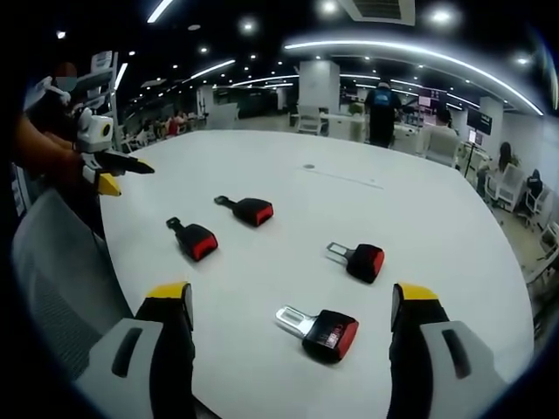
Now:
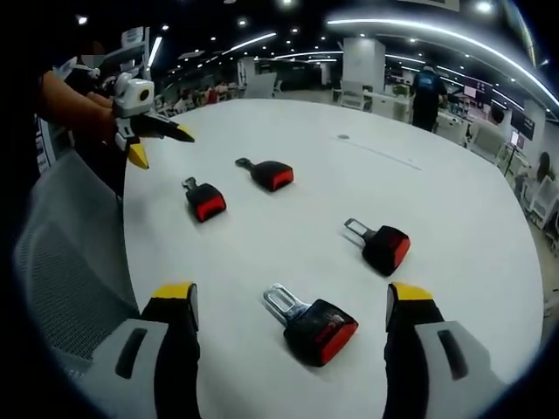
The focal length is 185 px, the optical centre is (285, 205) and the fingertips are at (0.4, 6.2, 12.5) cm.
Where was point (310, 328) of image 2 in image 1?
[322, 334]
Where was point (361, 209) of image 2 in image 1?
[337, 232]
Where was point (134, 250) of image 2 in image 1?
[130, 289]
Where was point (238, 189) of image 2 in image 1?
[223, 227]
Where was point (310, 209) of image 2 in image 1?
[293, 238]
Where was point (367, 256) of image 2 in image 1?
[351, 270]
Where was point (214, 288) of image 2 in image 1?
[228, 318]
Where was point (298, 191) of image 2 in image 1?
[278, 223]
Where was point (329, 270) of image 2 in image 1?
[322, 287]
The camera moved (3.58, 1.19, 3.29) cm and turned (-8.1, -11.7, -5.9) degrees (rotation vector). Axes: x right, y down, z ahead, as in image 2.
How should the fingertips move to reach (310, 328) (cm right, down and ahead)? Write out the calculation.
In image 1: (322, 334)
Lens distortion: large, but it mostly cancels out here
Without the rotation = (322, 334) rotated by (8.1, 11.7, 5.9) degrees = (346, 309)
Parallax in x = 346 - 310 = 36 px
Pixels from centre = 346 - 285 = 61 px
Depth = (focal length · move right - pixels from centre · move ahead) / parallax = (185 · 3.58 - 61 · 3.29) / 36 = (662.3 - 200.69) / 36 = 461.61 / 36 = 12.8 cm
Right of the camera ≈ 2.1 cm
Down from the camera ≈ 10.2 cm
Offset = (right, down, depth) - fingertips = (2.1, 10.2, 12.8) - (0.4, 6.2, 12.5) = (1.7, 4.0, 0.3) cm
Is that point where the fingertips would close? no
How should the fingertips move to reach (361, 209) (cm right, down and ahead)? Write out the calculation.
In image 1: (337, 232)
Lens distortion: too large to triangulate
Depth ≈ 26.3 cm
Right of the camera ≈ 11.5 cm
Down from the camera ≈ 0.5 cm
Offset = (right, down, depth) - fingertips = (11.5, 0.5, 26.3) - (0.4, 6.2, 12.5) = (11.1, -5.7, 13.8) cm
Is that point where the fingertips would close? no
